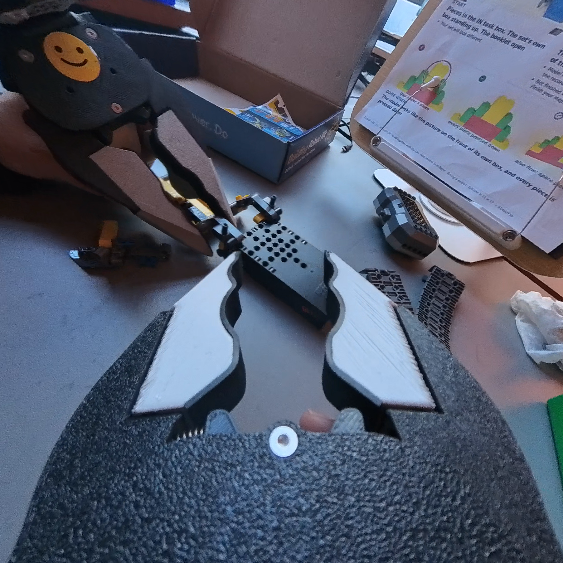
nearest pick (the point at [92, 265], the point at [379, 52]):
point at [92, 265]
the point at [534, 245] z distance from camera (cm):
25.6
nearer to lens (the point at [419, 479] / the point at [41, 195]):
point at [419, 479]
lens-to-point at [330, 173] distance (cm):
40.3
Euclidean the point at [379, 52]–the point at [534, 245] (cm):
212.9
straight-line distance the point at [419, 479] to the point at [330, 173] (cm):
41.7
